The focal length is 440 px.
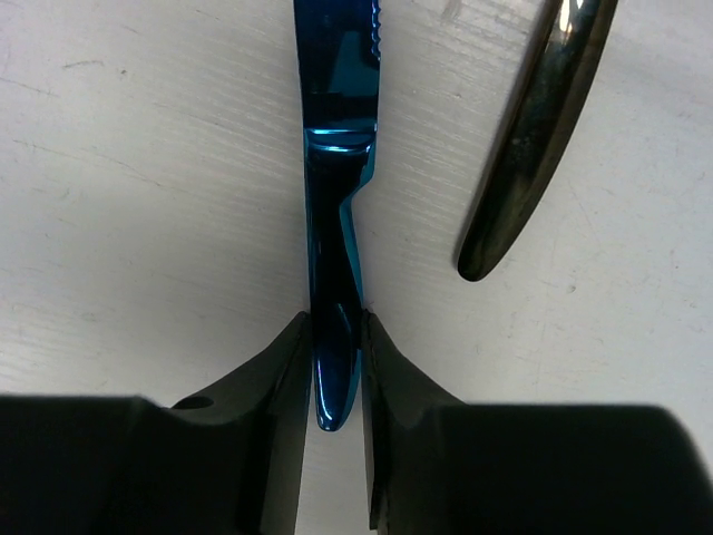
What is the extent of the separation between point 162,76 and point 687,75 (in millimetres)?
123

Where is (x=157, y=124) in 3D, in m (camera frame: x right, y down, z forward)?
(-0.050, -0.037, 0.108)

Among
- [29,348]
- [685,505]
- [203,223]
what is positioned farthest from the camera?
[29,348]

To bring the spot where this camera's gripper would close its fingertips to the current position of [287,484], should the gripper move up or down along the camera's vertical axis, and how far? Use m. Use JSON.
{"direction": "down", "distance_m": 0.023}

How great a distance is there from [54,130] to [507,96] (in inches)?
4.45

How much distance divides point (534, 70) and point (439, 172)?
31 millimetres

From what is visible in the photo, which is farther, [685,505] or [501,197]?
[501,197]

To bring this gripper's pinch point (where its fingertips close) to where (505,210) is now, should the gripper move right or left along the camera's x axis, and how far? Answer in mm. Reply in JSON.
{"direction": "right", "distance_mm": 46}

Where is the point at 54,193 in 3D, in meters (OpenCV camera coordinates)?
(-0.083, -0.022, 0.118)

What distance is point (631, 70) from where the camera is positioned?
0.100 m

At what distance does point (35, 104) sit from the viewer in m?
0.106

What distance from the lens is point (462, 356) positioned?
147 mm

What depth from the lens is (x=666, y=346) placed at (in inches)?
5.63

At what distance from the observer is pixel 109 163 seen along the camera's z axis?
11.3 cm

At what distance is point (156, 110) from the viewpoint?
0.349 ft

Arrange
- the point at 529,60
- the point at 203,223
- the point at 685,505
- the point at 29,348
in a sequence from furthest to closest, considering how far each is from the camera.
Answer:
1. the point at 29,348
2. the point at 203,223
3. the point at 529,60
4. the point at 685,505

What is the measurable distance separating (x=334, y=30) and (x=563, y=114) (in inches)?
2.21

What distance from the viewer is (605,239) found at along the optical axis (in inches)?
4.85

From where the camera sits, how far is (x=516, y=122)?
10.4 cm

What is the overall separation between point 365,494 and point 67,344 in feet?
0.429

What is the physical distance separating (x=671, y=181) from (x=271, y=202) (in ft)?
0.349

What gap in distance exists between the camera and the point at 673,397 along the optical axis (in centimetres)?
15.5

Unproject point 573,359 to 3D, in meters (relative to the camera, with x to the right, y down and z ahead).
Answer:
(0.073, 0.029, 0.147)

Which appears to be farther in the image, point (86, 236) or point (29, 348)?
point (29, 348)

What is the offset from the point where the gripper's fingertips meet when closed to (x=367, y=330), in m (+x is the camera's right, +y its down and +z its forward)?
(0.009, -0.001, -0.026)

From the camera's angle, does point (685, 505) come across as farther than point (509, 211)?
No

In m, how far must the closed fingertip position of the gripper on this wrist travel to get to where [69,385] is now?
0.100
